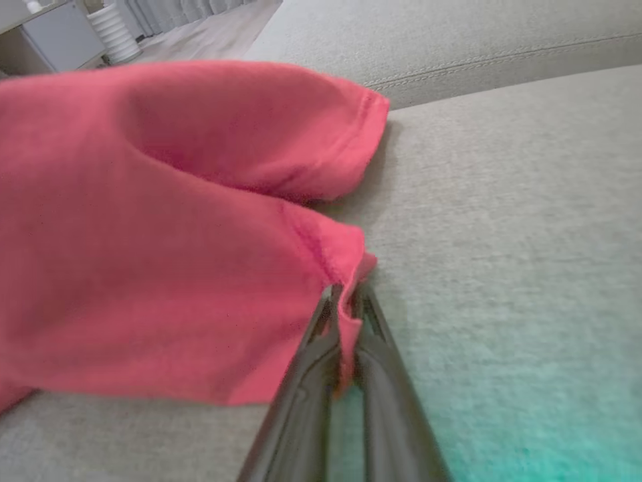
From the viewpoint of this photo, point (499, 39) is 0.319 m away.
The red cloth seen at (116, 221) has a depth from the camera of 0.097 m.
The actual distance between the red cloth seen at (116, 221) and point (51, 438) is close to 0.077 m.
